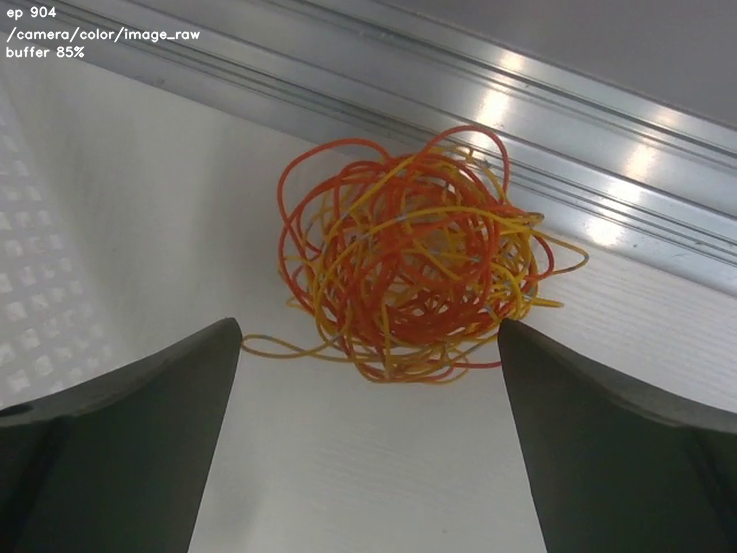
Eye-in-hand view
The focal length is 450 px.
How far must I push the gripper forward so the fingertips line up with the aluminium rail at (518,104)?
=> about 95 millimetres
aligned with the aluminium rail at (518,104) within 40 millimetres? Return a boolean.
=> false
